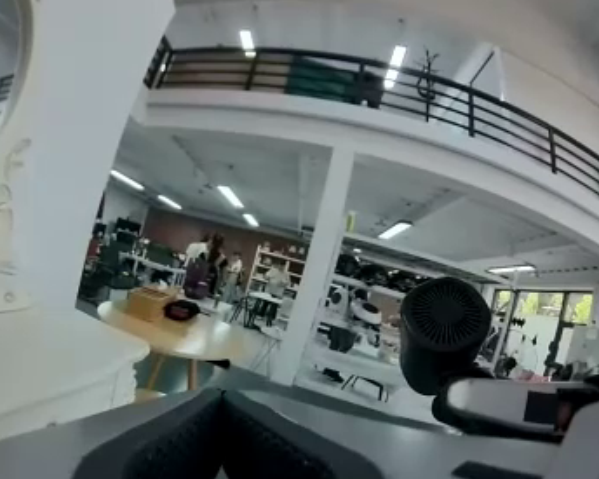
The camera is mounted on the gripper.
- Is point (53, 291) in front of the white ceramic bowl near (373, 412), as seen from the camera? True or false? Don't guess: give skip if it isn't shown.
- skip
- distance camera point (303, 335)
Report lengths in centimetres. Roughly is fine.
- 246 cm
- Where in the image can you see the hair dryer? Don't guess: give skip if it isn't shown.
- (446, 333)
